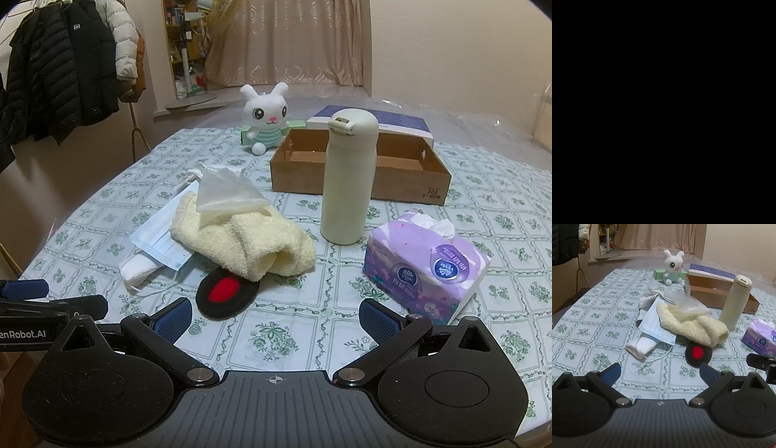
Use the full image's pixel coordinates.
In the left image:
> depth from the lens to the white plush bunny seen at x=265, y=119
Estimated at 0.582 meters.
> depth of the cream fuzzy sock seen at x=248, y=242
Estimated at 0.286 meters.
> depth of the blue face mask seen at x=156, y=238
Estimated at 0.332 meters.
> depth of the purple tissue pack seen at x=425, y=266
Estimated at 0.226 meters.
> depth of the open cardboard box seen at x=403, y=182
Estimated at 0.404 meters.
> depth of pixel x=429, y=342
Estimated at 0.074 meters.
